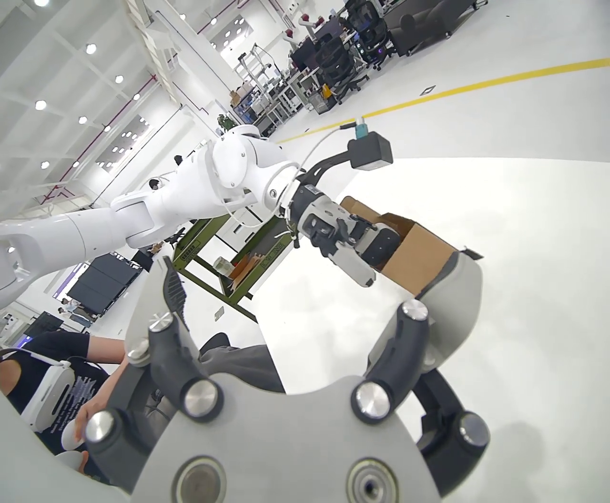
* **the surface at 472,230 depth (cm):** 37.2
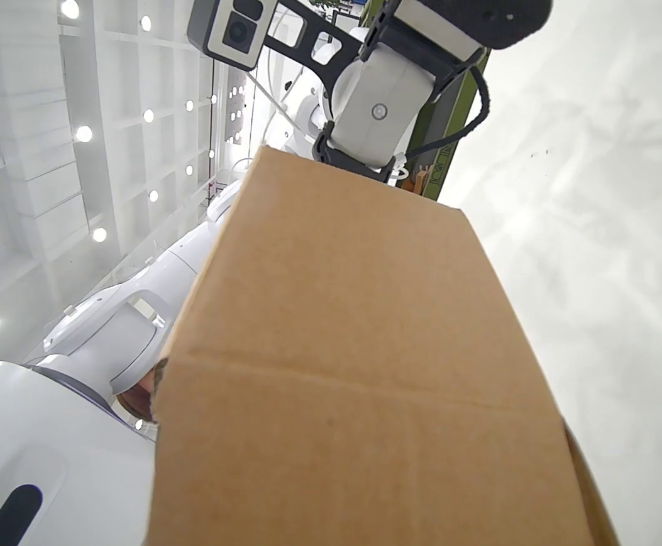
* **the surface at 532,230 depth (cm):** 33.0
